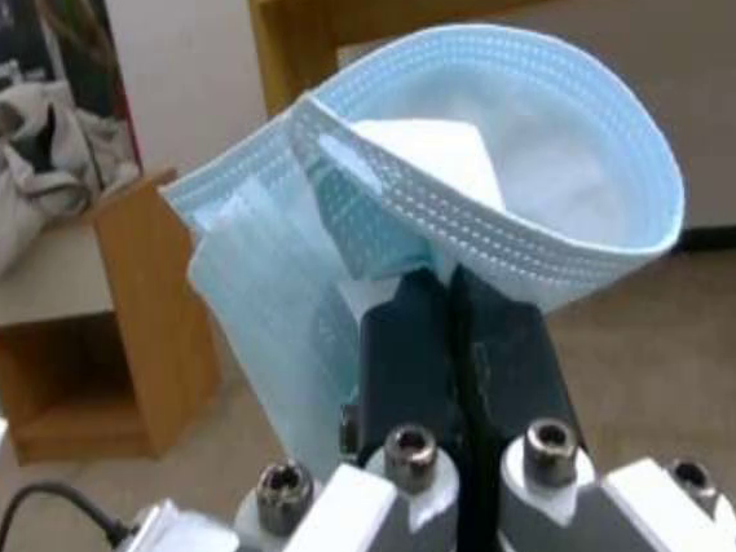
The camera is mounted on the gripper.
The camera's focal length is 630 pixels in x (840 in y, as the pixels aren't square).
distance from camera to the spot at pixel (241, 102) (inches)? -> 84.4
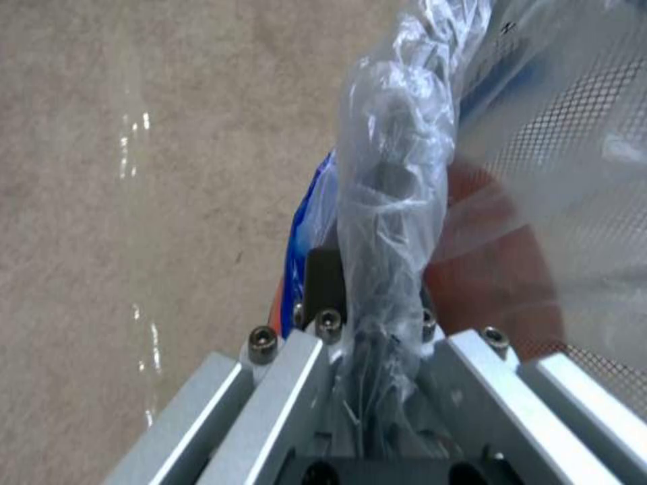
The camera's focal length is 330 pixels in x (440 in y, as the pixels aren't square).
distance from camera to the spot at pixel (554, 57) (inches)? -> 5.9
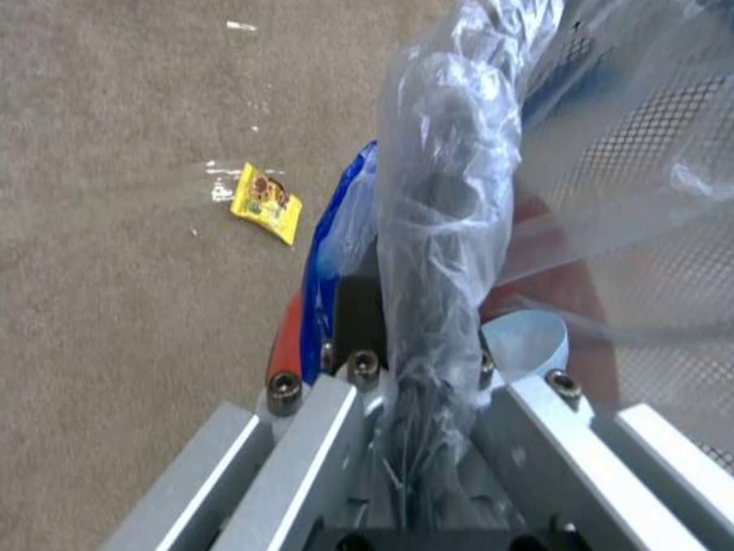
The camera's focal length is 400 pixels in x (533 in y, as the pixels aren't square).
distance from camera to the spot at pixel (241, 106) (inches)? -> 20.7
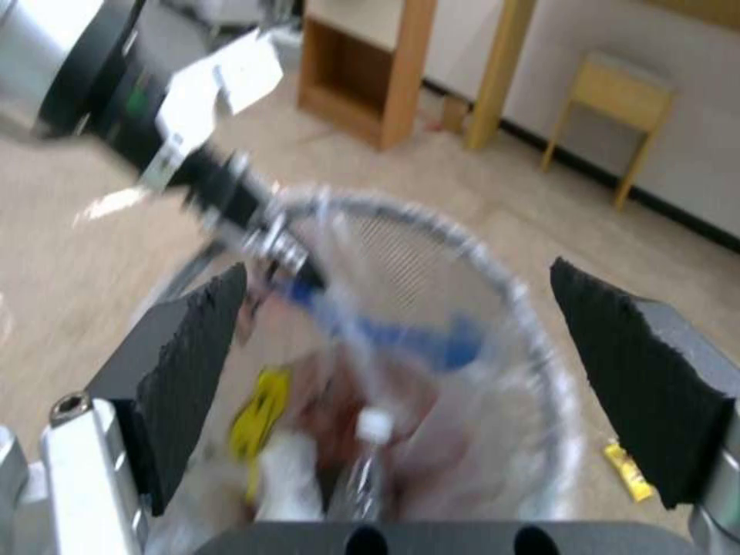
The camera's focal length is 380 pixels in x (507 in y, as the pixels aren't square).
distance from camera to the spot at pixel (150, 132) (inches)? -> 8.3
